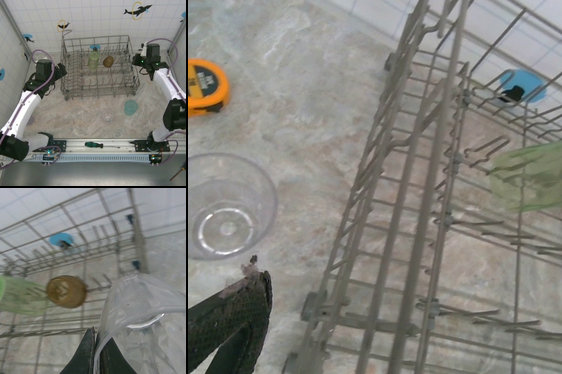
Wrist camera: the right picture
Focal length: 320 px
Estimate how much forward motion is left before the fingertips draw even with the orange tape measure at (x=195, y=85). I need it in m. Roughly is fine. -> 0.27 meters
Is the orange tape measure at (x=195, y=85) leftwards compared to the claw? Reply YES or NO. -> YES
